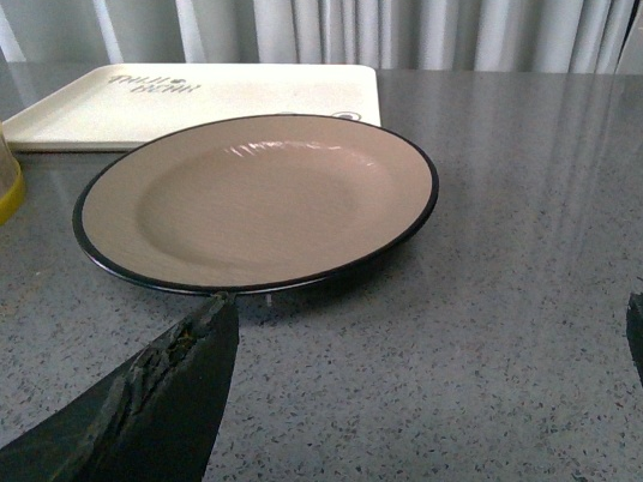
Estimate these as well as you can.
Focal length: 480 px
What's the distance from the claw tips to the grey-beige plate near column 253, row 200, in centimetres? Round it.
Around 26 centimetres.

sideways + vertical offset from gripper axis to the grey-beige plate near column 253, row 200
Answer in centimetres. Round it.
Left by 10 centimetres, then down by 10 centimetres.

